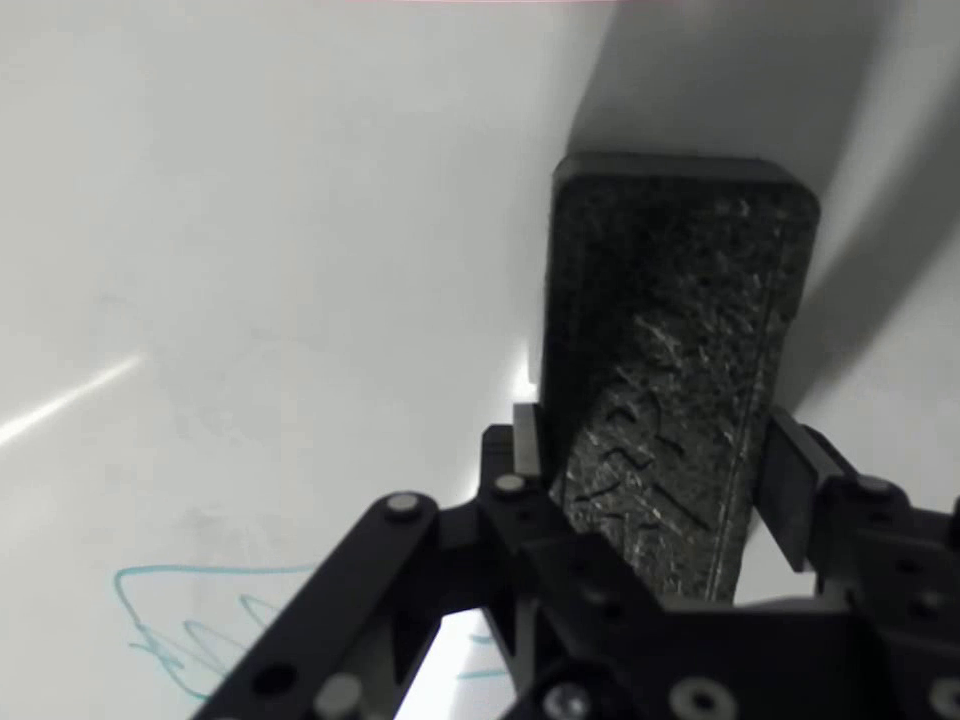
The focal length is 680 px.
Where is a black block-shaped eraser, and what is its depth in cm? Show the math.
Position in the image: (670, 290)
Edge pixels: (541, 365), (773, 386)
Size in the image = √((773 - 541)² + (386 - 365)²) = 233 px
Actual size ≈ 4.9 cm
Depth = focal length × actual size / size in the image = 680 × 4.9 / 233 = 14.3 cm
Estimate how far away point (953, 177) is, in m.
0.15
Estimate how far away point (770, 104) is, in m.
0.15
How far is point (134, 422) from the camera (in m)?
0.21
